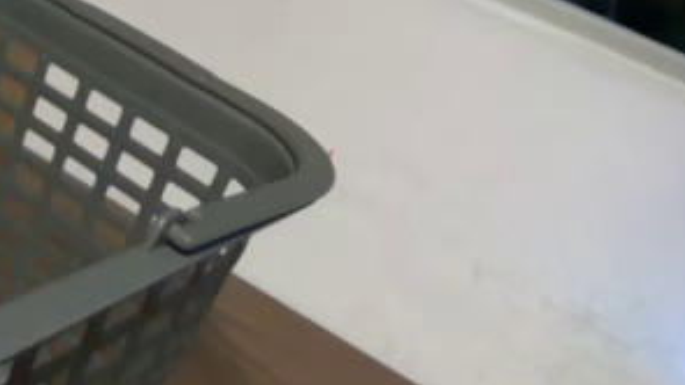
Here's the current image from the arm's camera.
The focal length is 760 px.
Pixel (x=444, y=349) has a depth from the camera of 758 mm.
Of pixel (x=491, y=82) and pixel (x=40, y=270), the shallower in depth is pixel (x=40, y=270).
A straight line from pixel (x=444, y=349) to pixel (x=453, y=339) would be 14 mm long.
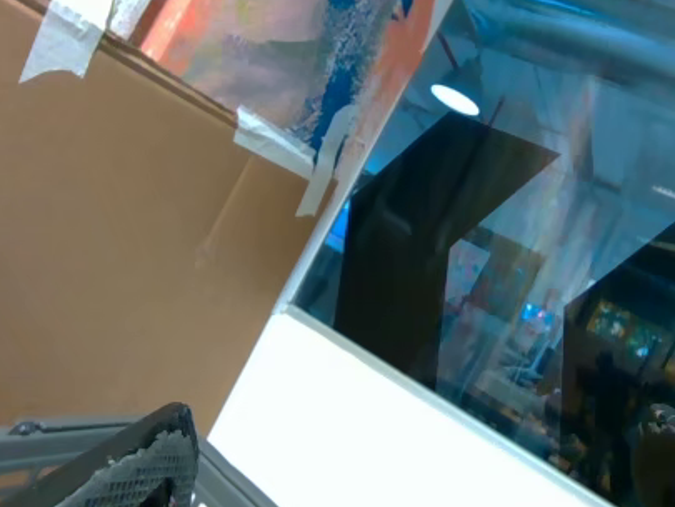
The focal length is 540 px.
Pixel (x=65, y=471) has a depth from the camera of 75 mm.
Of pixel (x=75, y=282) and pixel (x=349, y=381), the shallower in depth is pixel (x=75, y=282).
A straight line from pixel (x=162, y=447) to pixel (x=124, y=204) would be 574 mm long.
